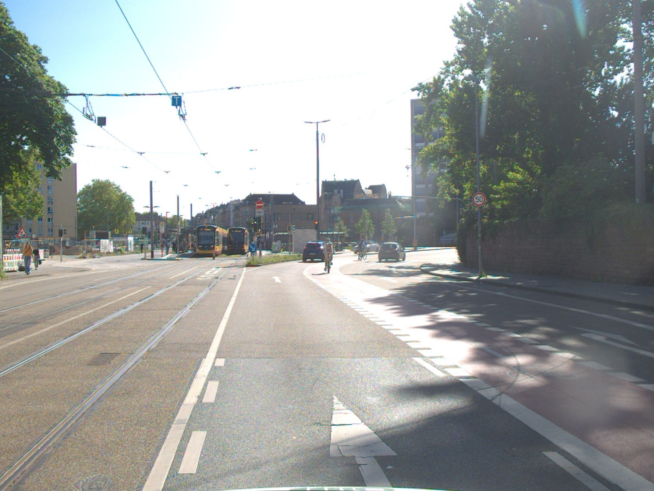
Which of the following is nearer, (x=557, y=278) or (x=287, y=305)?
(x=287, y=305)

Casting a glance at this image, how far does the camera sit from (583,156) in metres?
29.0

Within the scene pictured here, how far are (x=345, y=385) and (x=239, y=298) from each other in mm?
12159

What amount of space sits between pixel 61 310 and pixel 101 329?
4.44 meters

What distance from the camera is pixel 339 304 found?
17288mm

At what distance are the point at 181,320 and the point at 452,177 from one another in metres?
41.8

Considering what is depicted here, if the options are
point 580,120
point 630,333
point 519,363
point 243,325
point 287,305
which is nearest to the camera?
point 519,363

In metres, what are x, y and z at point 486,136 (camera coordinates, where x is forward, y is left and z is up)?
(33.40, -8.01, 5.25)

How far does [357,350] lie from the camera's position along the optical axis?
9750 millimetres

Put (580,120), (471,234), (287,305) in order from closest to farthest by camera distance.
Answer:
1. (287,305)
2. (580,120)
3. (471,234)

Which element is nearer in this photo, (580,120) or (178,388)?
(178,388)

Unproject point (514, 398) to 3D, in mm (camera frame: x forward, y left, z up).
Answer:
(6702, -1885, -1461)

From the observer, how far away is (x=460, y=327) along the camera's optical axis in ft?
40.1

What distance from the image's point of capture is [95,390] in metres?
7.01

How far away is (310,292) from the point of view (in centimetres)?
2157

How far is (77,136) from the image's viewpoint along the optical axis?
3177cm

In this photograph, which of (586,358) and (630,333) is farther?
(630,333)

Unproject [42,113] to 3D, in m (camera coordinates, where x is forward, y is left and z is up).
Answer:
(28.73, 12.54, 5.56)

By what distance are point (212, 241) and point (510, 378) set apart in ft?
221

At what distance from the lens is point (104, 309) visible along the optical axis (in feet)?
52.1

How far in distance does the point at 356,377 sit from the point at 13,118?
2650 centimetres

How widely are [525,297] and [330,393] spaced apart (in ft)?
44.8

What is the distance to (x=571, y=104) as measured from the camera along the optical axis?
105 ft
